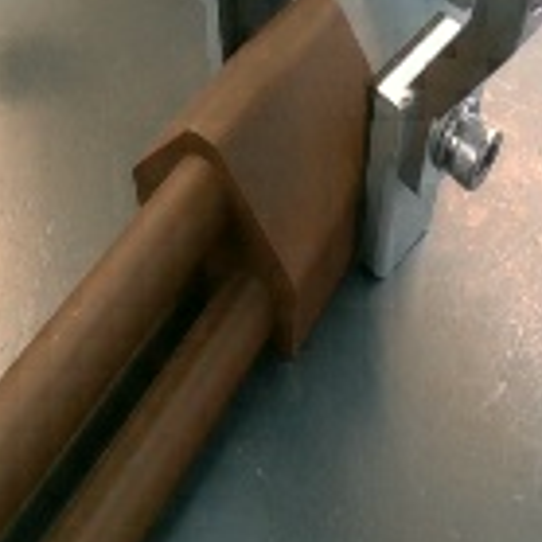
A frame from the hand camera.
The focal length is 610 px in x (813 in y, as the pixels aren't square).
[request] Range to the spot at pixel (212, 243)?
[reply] 0.120 metres
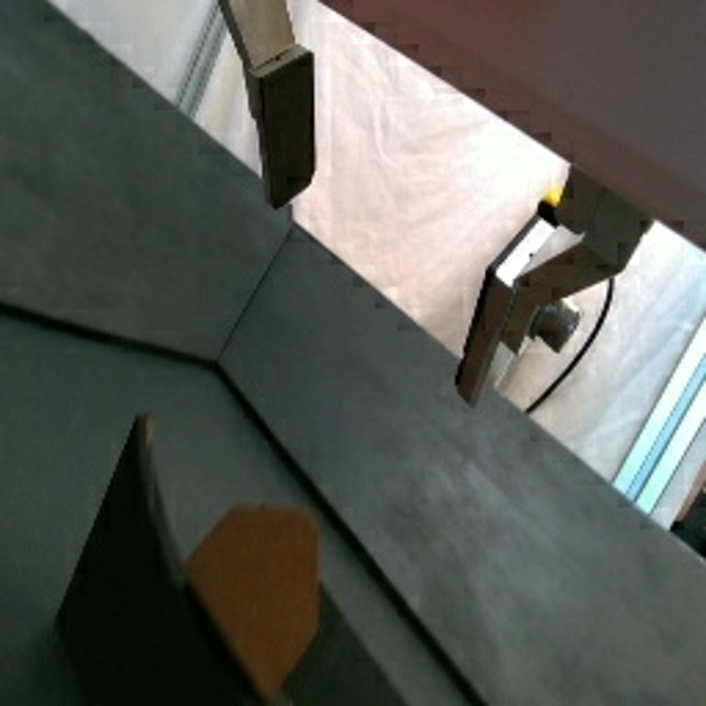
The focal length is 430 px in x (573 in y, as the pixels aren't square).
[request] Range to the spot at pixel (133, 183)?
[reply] 0.402 metres
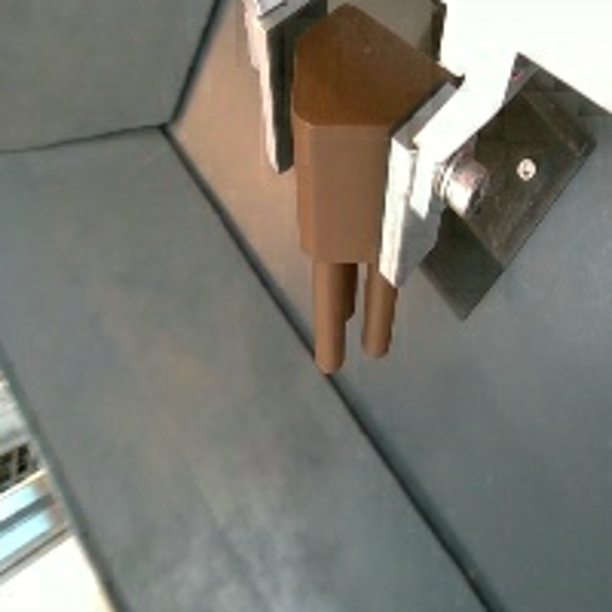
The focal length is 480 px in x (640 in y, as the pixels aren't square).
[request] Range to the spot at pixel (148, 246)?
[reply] 0.433 metres
